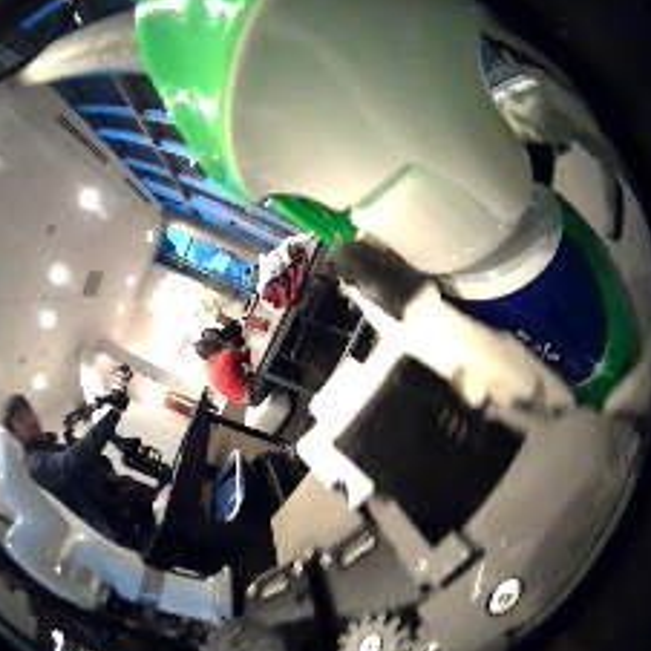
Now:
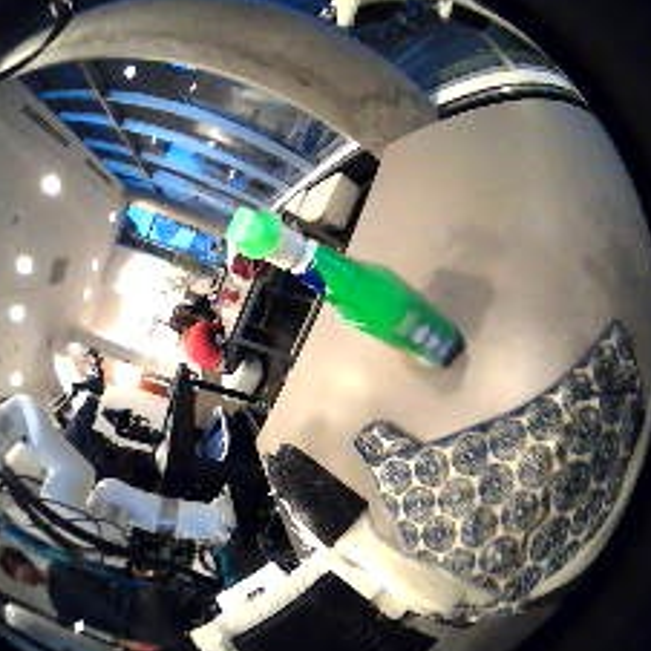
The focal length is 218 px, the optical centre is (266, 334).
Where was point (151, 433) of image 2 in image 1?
[159, 468]
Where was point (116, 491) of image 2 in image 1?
[93, 553]
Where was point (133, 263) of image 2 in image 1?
[168, 283]
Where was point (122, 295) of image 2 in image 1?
[155, 313]
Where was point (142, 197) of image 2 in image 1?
[181, 220]
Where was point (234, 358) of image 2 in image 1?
[260, 391]
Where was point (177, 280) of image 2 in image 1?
[209, 303]
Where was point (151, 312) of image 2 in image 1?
[182, 333]
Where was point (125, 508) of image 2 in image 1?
[100, 574]
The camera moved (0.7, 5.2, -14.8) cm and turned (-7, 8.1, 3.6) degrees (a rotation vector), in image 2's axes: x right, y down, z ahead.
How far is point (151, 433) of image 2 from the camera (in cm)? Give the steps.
Same point in image 1: (159, 468)
Lens distortion: too large to triangulate
Depth by eye ≈ 113.6 cm
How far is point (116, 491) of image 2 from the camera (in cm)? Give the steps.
Same point in image 1: (93, 553)
Lens distortion: too large to triangulate
Depth by eye ≈ 36.4 cm
